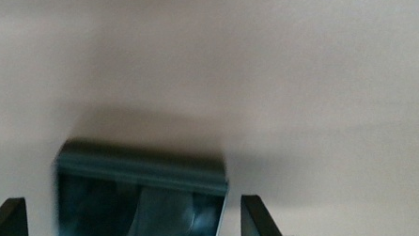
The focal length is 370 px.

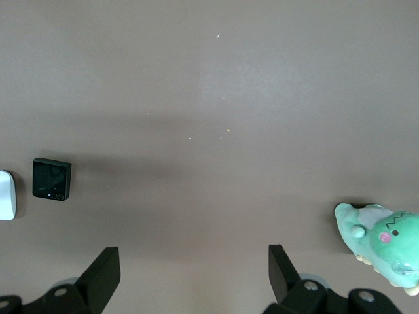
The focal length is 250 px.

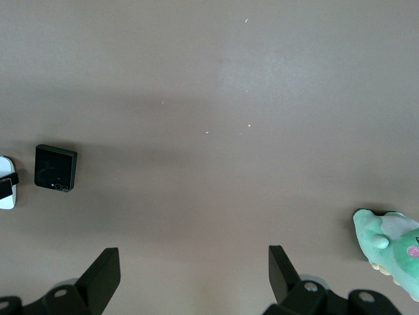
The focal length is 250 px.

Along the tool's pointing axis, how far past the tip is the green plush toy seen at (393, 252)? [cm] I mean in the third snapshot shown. 24.4 centimeters
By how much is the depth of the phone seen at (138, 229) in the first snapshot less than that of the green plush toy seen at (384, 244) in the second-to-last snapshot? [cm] 25.9 centimeters
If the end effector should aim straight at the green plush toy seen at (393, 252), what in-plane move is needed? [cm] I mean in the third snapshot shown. right by 32.2 centimeters, then down by 12.8 centimeters
